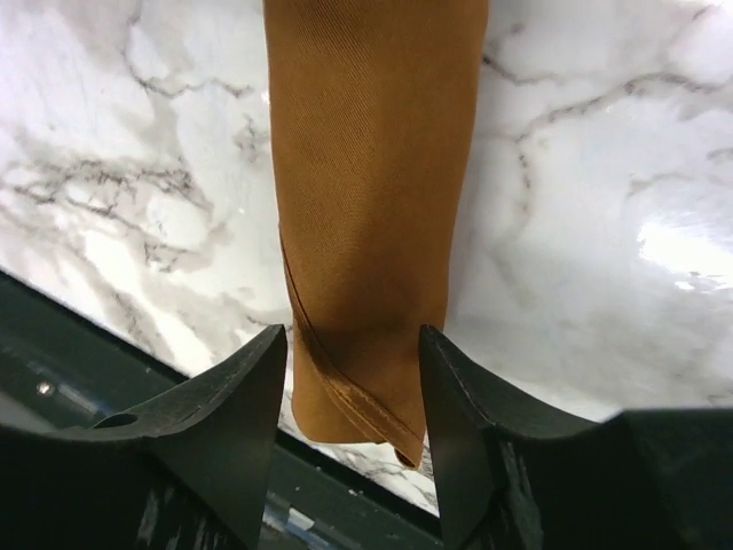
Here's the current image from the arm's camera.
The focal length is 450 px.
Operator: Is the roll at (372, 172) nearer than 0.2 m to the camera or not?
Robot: Yes
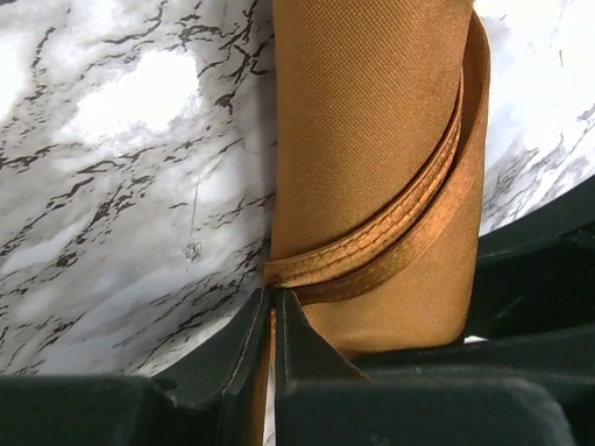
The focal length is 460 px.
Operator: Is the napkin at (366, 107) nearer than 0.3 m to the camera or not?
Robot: Yes
